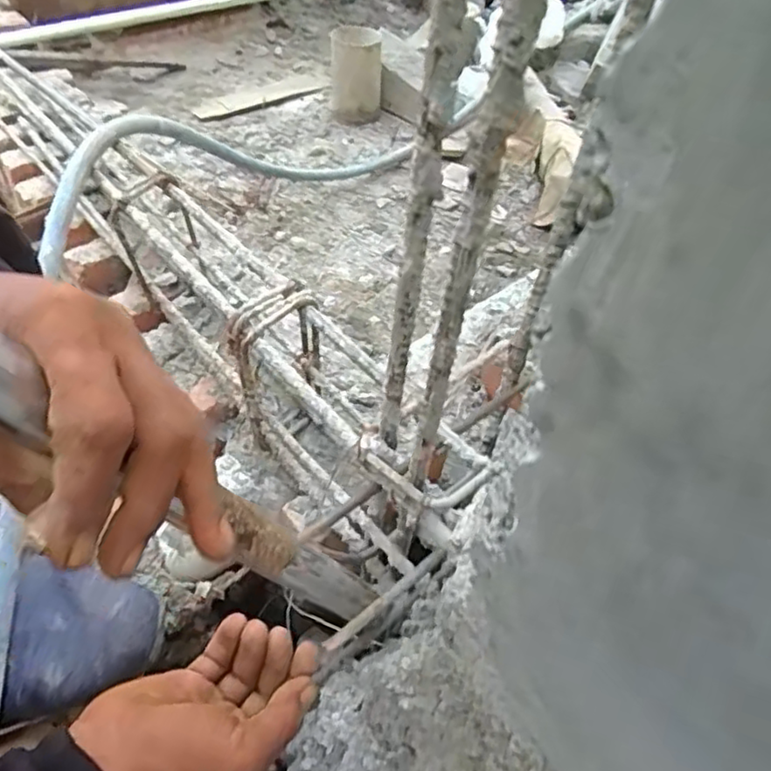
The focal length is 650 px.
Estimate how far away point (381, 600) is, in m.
0.343
